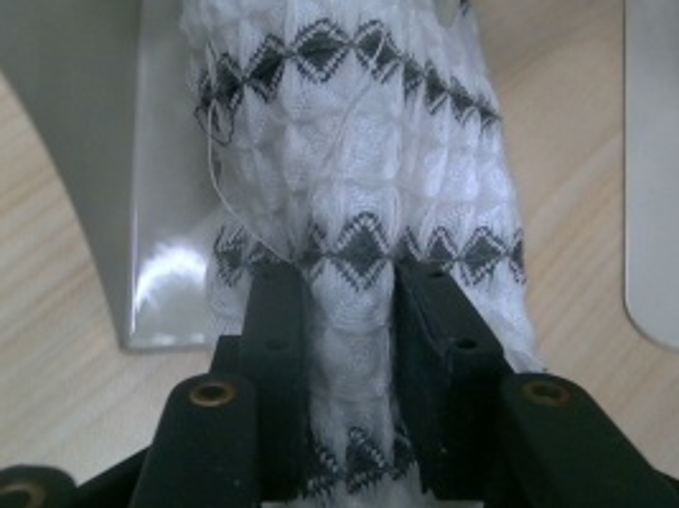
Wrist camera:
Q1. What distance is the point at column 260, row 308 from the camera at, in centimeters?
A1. 8.1 cm

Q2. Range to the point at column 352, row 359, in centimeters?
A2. 8.8 cm

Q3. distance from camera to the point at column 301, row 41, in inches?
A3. 3.7 in

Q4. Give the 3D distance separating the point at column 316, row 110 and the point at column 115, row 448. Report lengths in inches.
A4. 3.1 in

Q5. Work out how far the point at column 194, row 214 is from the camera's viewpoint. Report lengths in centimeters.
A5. 13.0 cm

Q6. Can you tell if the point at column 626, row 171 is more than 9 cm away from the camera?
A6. yes

